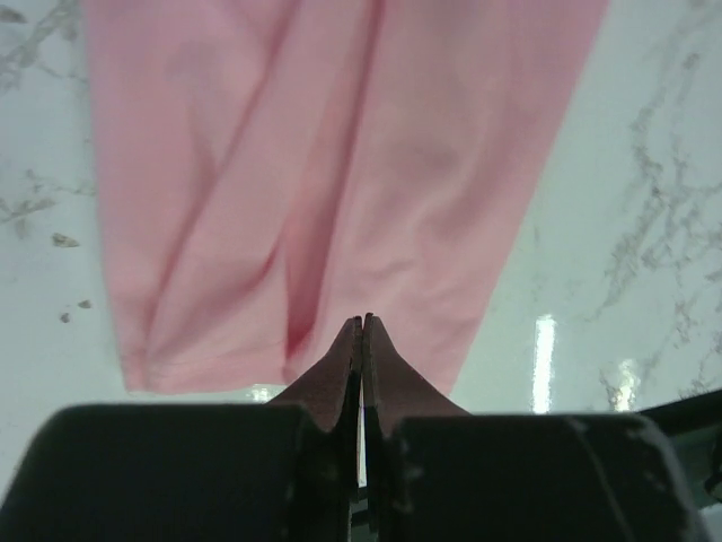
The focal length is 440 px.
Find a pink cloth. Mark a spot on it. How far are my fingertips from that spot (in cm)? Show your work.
Where the fingertips would meet: at (362, 328), depth ≈ 14.9 cm
Pink cloth: at (317, 163), depth ≈ 21.0 cm
Ahead = object depth - fingertip depth = 21.0 - 14.9 = 6.1 cm
Right of the fingertips ≈ -2.2 cm
Down from the fingertips ≈ -7.1 cm
Total distance = √(ahead² + right² + down²) = √(6.1² + (-2.2)² + (-7.1)²) = 9.6 cm
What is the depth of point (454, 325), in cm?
26.8
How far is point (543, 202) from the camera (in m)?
0.244
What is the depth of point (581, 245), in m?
0.262
